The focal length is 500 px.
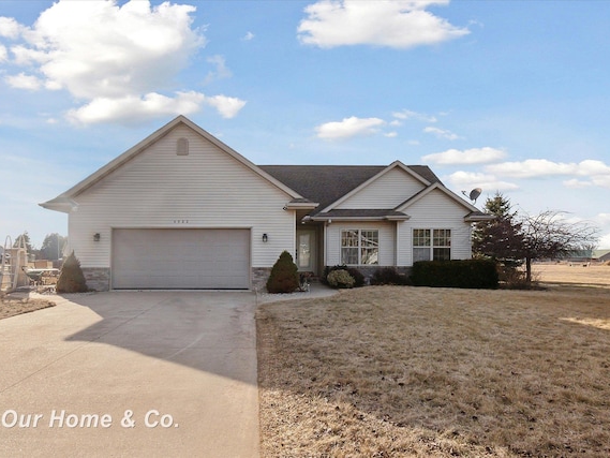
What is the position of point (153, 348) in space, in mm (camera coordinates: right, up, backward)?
(-2739, -2159, -9068)

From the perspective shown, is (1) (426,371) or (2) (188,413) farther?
(1) (426,371)

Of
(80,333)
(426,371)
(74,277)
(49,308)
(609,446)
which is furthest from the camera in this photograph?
(74,277)

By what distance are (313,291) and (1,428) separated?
13164 millimetres

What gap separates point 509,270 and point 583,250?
408cm

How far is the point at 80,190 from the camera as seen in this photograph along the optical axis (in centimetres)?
1798

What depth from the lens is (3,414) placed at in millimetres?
5914

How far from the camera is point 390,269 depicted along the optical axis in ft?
68.6

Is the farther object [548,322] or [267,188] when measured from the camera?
[267,188]

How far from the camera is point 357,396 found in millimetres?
6153

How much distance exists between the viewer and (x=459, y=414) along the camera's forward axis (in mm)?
5539

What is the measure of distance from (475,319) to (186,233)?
11.0 meters

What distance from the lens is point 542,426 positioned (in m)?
5.20

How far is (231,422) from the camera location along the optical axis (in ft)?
18.5

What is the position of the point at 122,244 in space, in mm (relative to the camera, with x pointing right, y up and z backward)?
(-6686, -552, -18377)

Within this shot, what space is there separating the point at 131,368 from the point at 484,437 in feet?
17.2

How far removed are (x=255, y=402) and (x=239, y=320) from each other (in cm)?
580

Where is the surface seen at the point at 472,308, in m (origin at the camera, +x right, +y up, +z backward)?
(4.36, -2.07, -12.87)

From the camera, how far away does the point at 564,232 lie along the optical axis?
21.4 meters

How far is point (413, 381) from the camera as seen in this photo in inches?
264

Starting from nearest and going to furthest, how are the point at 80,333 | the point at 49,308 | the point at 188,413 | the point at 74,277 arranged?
the point at 188,413 < the point at 80,333 < the point at 49,308 < the point at 74,277

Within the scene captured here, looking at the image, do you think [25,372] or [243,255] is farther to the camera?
[243,255]

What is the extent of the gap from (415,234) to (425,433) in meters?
17.0
